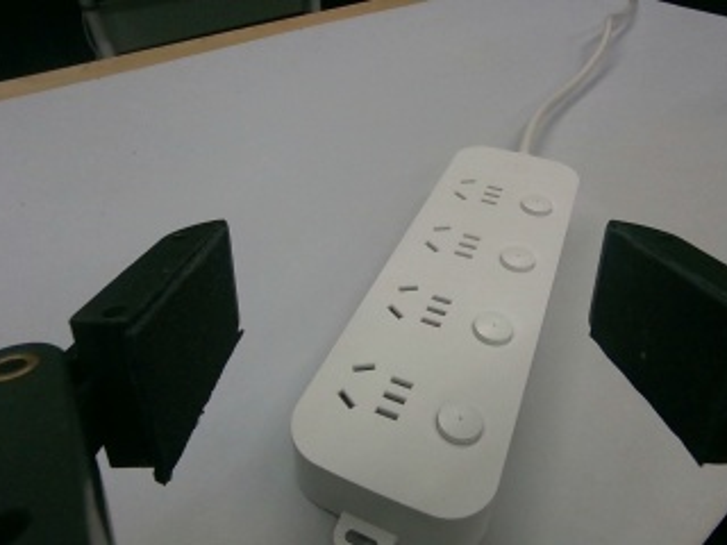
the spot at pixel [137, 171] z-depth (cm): 33
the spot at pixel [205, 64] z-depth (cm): 47
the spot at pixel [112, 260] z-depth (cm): 27
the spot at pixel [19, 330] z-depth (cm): 23
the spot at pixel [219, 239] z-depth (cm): 10
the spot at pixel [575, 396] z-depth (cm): 20
